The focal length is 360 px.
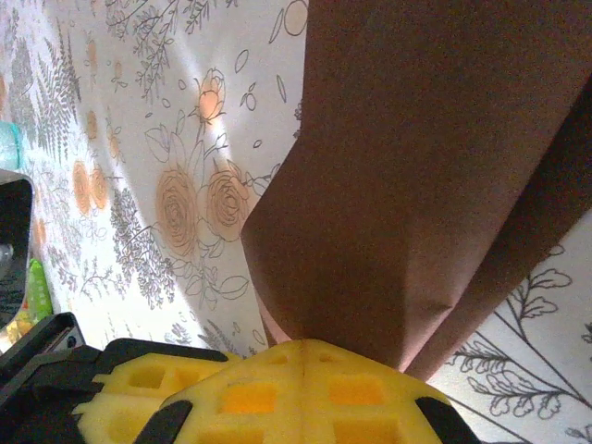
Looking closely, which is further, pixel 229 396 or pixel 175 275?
pixel 175 275

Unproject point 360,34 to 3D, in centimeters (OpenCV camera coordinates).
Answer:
(1.3, -3.9, 7.4)

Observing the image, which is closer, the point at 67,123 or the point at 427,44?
the point at 427,44

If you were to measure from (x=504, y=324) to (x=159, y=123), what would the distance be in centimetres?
15.2

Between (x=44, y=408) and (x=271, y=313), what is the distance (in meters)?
0.067

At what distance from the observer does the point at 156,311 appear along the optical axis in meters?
0.192

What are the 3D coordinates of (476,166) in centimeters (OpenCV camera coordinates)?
(3.2, -1.0, 6.5)

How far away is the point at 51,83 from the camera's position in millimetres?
289

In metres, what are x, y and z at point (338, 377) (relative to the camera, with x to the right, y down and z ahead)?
(0.008, 0.031, 0.071)

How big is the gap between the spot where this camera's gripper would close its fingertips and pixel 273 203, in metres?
0.041

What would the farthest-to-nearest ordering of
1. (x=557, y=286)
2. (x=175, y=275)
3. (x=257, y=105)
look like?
1. (x=175, y=275)
2. (x=257, y=105)
3. (x=557, y=286)

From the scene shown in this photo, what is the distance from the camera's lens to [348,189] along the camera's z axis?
81mm

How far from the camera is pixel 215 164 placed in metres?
0.134

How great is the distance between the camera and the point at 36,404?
0.328 feet

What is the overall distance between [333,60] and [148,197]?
129 mm

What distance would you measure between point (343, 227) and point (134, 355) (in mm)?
83

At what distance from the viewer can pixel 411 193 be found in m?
0.073

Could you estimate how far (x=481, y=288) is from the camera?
71mm

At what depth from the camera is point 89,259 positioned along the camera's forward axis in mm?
272

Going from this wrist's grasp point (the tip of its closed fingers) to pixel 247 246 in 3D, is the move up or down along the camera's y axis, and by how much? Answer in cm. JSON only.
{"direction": "up", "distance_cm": 2.9}

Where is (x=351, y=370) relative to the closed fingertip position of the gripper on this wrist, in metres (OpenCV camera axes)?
(0.010, -0.005, -0.020)

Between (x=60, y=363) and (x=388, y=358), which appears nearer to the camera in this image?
(x=388, y=358)

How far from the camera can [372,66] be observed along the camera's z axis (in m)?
0.074

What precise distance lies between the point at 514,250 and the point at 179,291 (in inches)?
5.62

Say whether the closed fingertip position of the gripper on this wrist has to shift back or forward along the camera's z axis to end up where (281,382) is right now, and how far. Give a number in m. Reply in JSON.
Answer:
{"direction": "back", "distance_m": 0.024}

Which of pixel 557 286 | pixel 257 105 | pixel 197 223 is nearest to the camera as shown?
pixel 557 286
